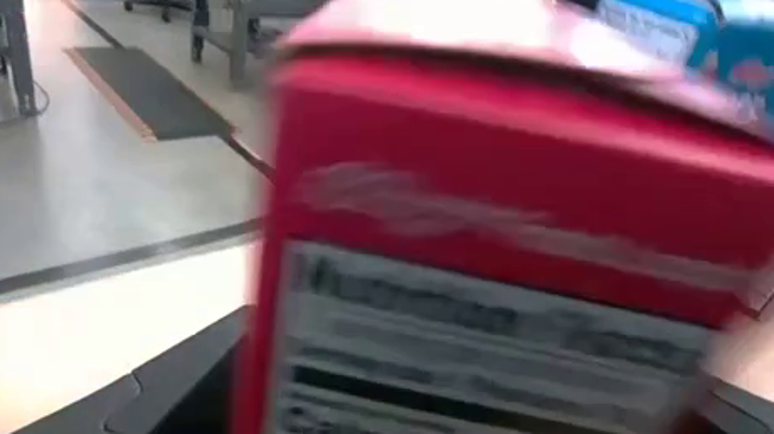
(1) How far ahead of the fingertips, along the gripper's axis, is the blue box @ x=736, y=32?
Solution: 6.8 cm.
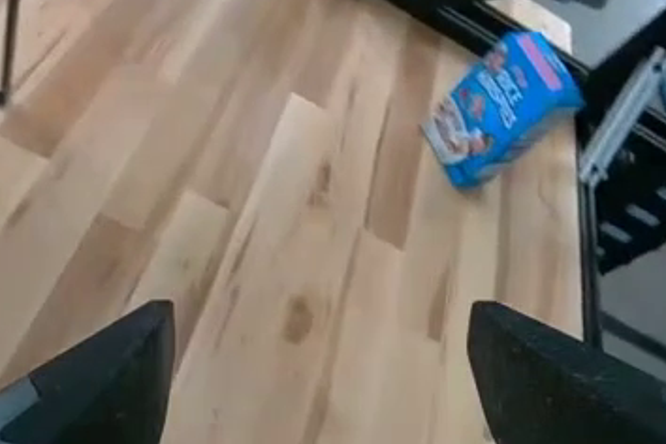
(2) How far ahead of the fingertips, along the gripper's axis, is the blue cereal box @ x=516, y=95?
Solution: 39.7 cm.
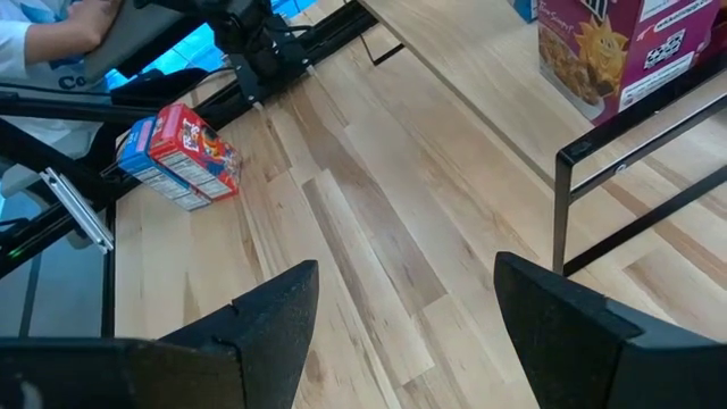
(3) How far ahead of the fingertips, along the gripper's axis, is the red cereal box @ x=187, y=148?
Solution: 36.4 cm.
